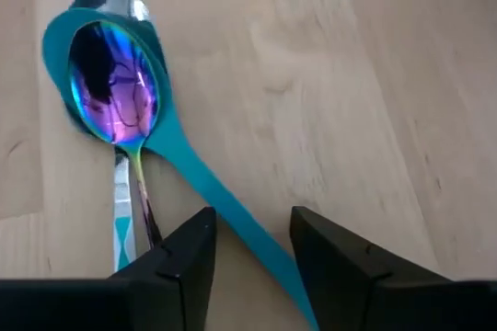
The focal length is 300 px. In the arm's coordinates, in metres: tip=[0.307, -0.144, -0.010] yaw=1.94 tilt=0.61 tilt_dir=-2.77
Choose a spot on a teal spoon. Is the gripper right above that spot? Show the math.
Teal spoon: at (205, 175)
Spot straight below the gripper: (253, 217)
Gap right in the image ≈ -0.017 m
Gap up in the image ≈ 0.012 m
Image right, in the arm's axes = (cos(yaw), sin(yaw)) = (cos(1.94), sin(1.94)) = (-0.361, 0.933)
Image up, in the arm's axes = (-sin(yaw), cos(yaw)) = (-0.933, -0.361)
Move = gap right × image right + gap up × image up = -0.017 × (-0.361, 0.933) + 0.012 × (-0.933, -0.361) = (-0.005, -0.020) m
Target = tip + move = (0.307, -0.144) + (-0.005, -0.020) = (0.302, -0.164) m
Length of the move = √((-0.005)² + (-0.020)²) = 0.021 m
Lined up (within 0.02 m)? 0.021 ≥ 0.02, so no
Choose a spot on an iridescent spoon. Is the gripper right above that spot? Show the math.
Iridescent spoon: at (113, 87)
Spot straight below the gripper: (253, 217)
Gap right in the image ≈ -0.048 m
Gap up in the image ≈ 0.041 m
Image right, in the arm's axes = (cos(yaw), sin(yaw)) = (cos(1.94), sin(1.94)) = (-0.361, 0.933)
Image up, in the arm's axes = (-sin(yaw), cos(yaw)) = (-0.933, -0.361)
Move = gap right × image right + gap up × image up = -0.048 × (-0.361, 0.933) + 0.041 × (-0.933, -0.361) = (-0.021, -0.060) m
Target = tip + move = (0.307, -0.144) + (-0.021, -0.060) = (0.286, -0.204) m
Length of the move = √((-0.021)² + (-0.060)²) = 0.064 m
Lined up (within 0.02 m)? 0.064 ≥ 0.02, so no
